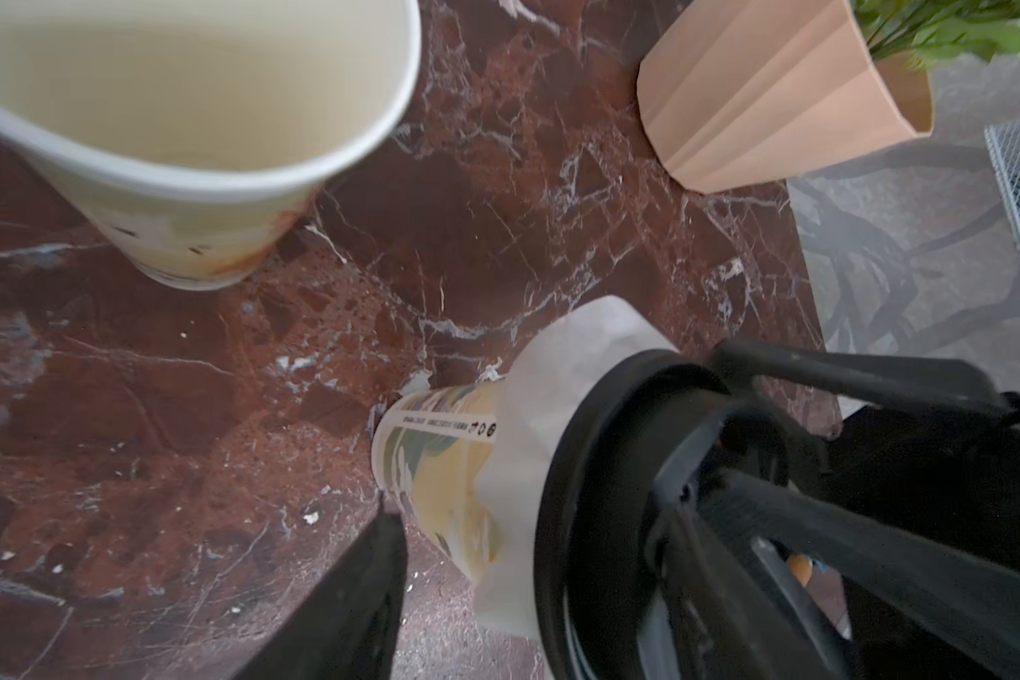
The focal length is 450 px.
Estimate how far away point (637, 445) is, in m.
0.105
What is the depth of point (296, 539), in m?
0.215
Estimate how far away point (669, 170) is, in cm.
44.1
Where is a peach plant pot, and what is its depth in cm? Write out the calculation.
Position in the image: (767, 98)
Edges: (641, 110), (854, 19)
Apparent size = √((854 - 641)² + (110 - 19)²) = 232 px
Physical size ≈ 17.6 cm
Depth = focal length × physical size / apparent size = 450 × 17.6 / 232 = 34.1 cm
